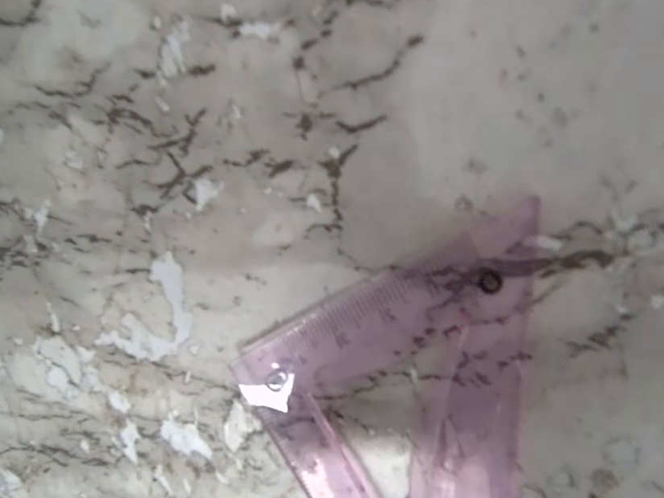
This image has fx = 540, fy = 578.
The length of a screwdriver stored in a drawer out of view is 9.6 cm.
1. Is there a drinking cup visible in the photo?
No, there is not.
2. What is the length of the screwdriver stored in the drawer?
The screwdriver is 9.6 cm long.
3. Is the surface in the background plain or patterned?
Patterned.
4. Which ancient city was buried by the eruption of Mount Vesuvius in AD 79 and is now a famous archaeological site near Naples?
Pompeii.
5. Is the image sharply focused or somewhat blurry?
Somewhat blurry.
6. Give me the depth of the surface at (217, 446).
0.121 meters
